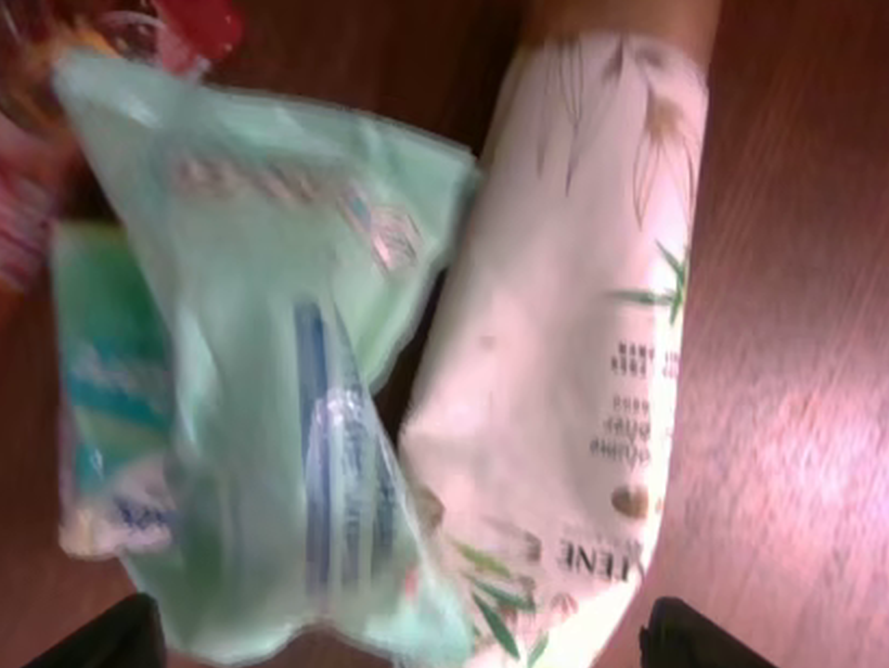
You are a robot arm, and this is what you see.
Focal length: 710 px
Needed: the hand-frame displacement taking the fingertips to the pale teal pouch @ column 287, row 202. (Unit: cm) No need to be exact. Don't use digits.
Answer: Two centimetres left, four centimetres up, eight centimetres forward
